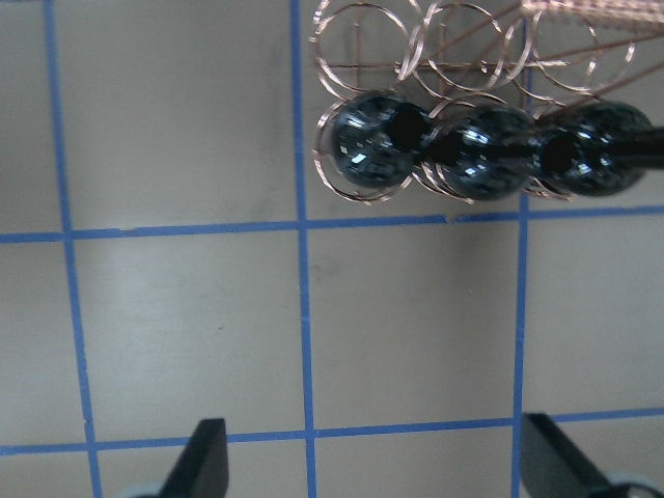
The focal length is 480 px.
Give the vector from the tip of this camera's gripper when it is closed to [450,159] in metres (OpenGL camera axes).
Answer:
(0.073, 0.123, -0.190)

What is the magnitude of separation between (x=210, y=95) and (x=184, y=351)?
0.891 ft

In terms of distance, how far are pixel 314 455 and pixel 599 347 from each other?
1.132 feet

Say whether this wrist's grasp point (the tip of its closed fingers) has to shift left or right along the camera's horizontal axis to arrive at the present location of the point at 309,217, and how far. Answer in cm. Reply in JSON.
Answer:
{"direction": "left", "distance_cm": 3.7}

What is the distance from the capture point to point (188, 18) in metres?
0.473

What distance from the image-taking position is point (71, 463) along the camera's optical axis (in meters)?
0.542

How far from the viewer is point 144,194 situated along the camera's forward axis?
498 mm

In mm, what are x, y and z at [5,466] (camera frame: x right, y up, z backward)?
(-371, -246, -540)

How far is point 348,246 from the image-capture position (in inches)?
20.28

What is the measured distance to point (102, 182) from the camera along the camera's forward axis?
495 mm

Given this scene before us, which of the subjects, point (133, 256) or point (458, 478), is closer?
point (133, 256)

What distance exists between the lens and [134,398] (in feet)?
1.749

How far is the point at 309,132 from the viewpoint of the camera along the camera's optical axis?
0.495 metres

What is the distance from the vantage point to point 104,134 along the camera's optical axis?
1.600 feet

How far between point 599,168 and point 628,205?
0.230 metres

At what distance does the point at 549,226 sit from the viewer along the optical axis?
0.521 metres

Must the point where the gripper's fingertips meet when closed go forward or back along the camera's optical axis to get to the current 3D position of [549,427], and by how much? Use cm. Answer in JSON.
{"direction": "back", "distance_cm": 2.7}

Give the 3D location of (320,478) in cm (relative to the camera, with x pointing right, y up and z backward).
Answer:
(-1.6, -26.5, -55.7)

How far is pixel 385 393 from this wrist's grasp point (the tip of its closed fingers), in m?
0.400

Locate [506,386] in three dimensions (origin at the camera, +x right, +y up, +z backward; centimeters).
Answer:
(19.6, -15.6, -54.7)

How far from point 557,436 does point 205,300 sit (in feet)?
1.434

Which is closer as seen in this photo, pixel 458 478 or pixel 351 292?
pixel 351 292

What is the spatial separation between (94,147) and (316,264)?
0.255m

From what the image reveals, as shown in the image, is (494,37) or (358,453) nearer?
(494,37)

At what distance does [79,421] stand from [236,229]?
11.01 inches
